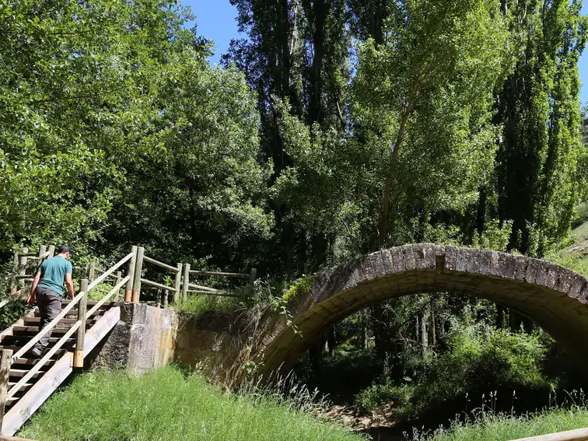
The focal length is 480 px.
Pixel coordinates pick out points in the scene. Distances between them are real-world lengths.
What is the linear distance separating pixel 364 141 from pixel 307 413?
20.7 feet

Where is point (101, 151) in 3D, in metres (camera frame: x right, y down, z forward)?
(-3.34, -1.21, 8.68)

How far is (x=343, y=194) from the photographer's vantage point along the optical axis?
450 inches

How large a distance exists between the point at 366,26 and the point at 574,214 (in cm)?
889

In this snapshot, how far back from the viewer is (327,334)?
18.8 metres

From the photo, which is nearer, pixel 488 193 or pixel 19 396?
pixel 19 396

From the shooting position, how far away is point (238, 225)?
597 inches

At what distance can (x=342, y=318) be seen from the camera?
10465 mm

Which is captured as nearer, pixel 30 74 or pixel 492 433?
pixel 492 433

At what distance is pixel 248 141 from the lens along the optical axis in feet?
49.9

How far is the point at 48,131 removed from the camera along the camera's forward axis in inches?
314

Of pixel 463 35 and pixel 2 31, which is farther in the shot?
pixel 463 35

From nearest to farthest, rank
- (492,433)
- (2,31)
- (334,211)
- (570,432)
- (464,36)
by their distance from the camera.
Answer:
1. (570,432)
2. (492,433)
3. (2,31)
4. (464,36)
5. (334,211)

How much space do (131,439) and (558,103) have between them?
13.5 m

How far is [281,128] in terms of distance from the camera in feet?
44.5

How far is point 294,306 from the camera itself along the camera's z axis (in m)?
7.84

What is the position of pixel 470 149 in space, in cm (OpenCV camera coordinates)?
(388, -155, 1029)

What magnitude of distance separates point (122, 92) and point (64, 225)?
9.21ft

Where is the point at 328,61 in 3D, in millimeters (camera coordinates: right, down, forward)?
(1270, -5786, 17438)

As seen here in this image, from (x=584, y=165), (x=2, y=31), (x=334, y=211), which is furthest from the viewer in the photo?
(x=584, y=165)

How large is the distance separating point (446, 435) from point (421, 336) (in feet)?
25.3

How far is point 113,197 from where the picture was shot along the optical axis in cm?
1272

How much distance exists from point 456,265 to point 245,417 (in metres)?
3.85
